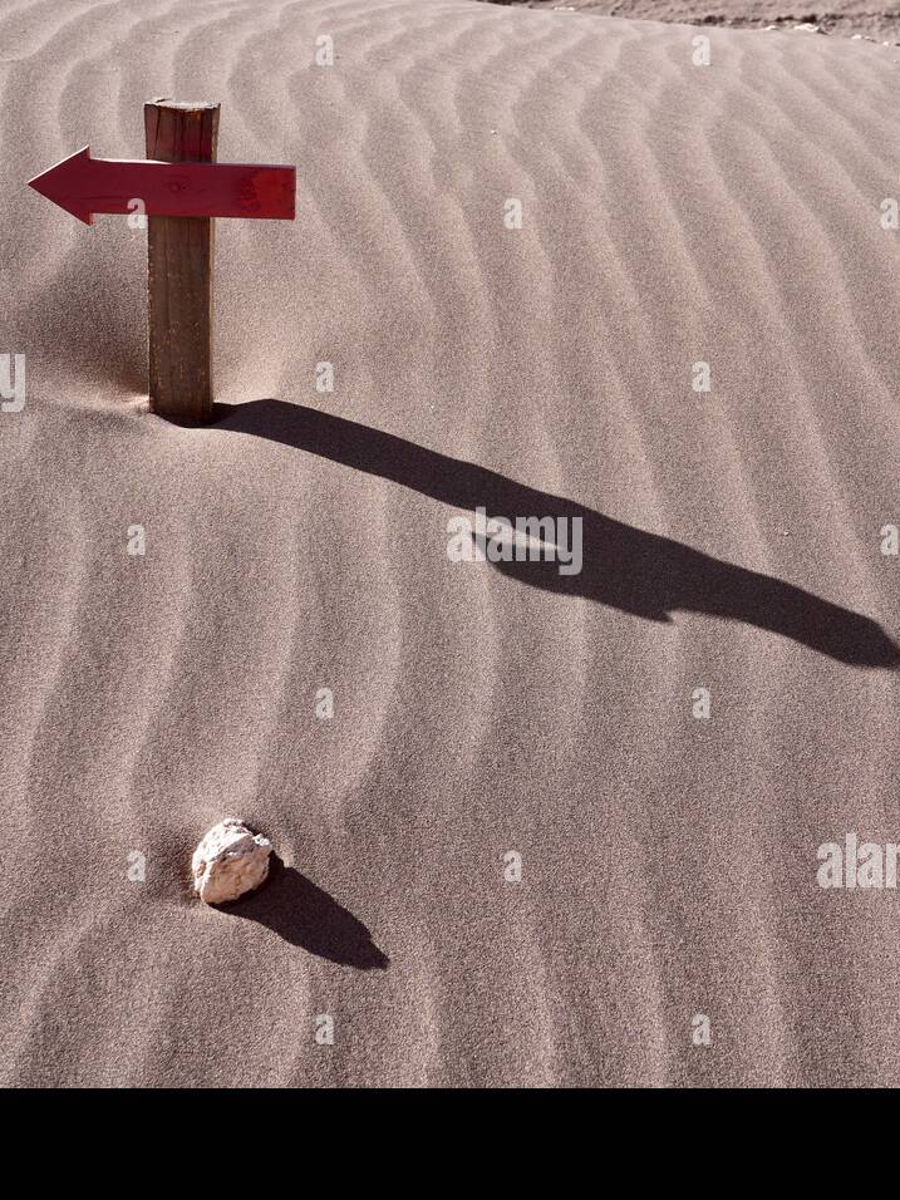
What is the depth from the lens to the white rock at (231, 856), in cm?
220.5
